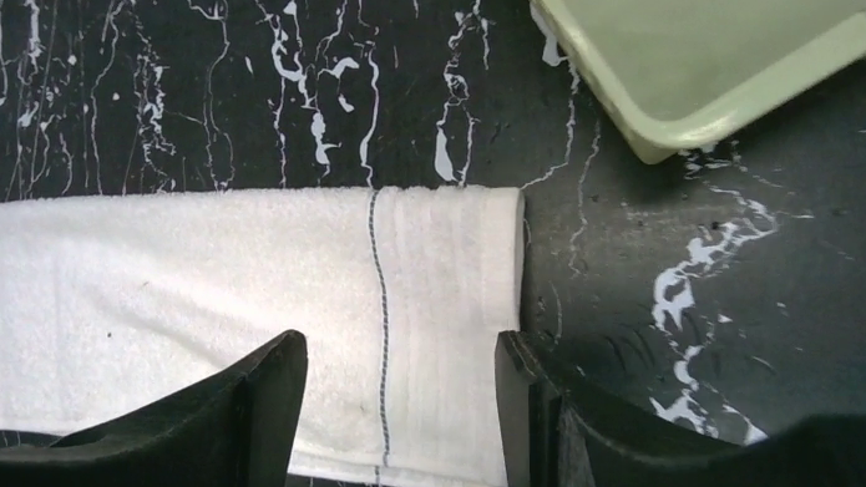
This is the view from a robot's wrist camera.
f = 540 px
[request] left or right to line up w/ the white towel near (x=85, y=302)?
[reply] left
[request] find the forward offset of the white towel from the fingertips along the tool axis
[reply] 5.2 inches
